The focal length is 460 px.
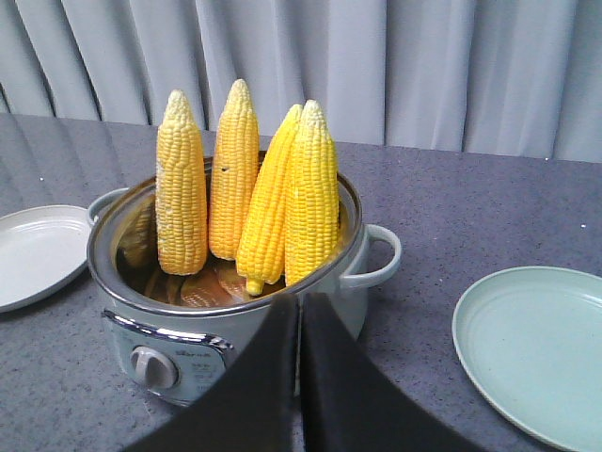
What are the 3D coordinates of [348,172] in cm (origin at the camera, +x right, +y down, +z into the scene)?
(7.4, -6.0, 72.1)

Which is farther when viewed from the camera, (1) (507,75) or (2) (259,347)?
(1) (507,75)

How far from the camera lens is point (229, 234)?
459mm

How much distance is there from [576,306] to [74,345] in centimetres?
49.7

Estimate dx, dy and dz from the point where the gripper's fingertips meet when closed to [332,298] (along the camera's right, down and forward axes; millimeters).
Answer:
(24, 36, 231)

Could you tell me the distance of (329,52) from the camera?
2.376ft

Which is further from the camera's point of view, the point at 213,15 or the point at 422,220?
the point at 213,15

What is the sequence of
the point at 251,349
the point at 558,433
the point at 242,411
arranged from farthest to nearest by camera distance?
1. the point at 558,433
2. the point at 251,349
3. the point at 242,411

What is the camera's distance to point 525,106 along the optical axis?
0.678 metres

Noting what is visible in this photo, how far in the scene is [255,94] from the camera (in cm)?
82.7

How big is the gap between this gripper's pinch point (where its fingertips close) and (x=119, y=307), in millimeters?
257

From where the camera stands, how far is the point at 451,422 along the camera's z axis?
0.379 m

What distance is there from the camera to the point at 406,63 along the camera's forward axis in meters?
0.709

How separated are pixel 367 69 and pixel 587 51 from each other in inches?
11.52

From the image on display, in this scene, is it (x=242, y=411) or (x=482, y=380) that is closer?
(x=242, y=411)

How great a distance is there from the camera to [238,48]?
0.787 m

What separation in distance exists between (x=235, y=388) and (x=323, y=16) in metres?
0.712

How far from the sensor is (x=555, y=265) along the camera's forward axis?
519 millimetres

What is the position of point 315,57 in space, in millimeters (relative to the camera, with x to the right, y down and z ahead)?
(24, -245, 747)

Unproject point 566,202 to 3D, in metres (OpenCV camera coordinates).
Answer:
(0.346, -0.011, 0.611)

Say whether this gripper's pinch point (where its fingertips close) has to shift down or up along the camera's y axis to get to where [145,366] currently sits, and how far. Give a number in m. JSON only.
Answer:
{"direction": "down", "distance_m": 0.080}

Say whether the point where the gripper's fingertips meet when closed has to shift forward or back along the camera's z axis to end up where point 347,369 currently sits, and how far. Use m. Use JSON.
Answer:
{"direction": "back", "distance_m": 0.039}

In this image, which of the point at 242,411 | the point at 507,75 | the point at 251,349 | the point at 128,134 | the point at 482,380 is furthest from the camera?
the point at 128,134

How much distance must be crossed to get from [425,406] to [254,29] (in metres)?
0.615

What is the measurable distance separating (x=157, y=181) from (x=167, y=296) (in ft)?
0.364

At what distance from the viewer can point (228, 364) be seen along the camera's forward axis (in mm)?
334

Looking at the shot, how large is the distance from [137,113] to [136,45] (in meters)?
0.133
